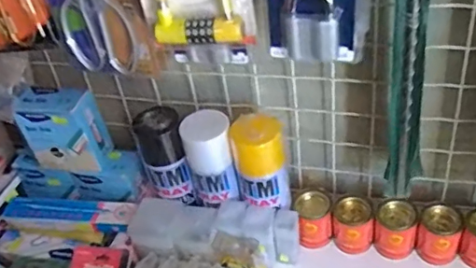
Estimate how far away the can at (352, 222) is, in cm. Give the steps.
Edges: (352, 196), (352, 255)
True size ≈ 8.2 cm
Size in pixels = 255 - 196 = 59 px
Focal length ≈ 520 px
Distance = focal length · true size / size in pixels = 520 · 8.2 / 59 = 72.3 cm
